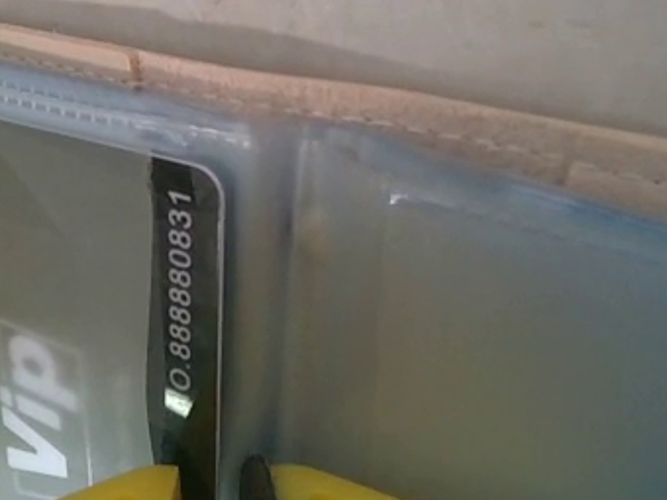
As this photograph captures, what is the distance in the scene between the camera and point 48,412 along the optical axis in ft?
0.328

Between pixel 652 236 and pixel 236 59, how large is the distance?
42mm

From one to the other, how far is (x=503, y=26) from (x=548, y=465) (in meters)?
0.042

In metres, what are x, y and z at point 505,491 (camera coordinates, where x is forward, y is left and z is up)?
(0.082, -0.017, -0.024)

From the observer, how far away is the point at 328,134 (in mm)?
75

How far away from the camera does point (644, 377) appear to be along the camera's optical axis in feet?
0.239

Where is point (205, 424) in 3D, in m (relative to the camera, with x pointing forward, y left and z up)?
(0.088, 0.015, -0.020)

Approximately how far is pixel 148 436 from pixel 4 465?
0.106 ft

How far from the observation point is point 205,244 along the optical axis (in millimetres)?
80

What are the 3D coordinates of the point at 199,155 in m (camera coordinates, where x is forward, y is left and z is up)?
(0.078, 0.014, 0.010)

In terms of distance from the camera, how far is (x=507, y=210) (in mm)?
72

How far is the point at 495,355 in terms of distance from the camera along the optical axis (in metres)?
0.077

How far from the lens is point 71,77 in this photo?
0.084 m

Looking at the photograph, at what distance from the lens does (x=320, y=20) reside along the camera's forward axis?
7.4 centimetres

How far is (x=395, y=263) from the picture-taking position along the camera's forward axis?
0.252 ft

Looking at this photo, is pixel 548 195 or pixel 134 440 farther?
pixel 134 440

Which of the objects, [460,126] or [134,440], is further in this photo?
[134,440]

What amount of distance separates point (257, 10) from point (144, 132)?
0.017 metres

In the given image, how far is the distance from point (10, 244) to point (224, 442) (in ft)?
0.119

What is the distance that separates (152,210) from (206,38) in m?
0.019
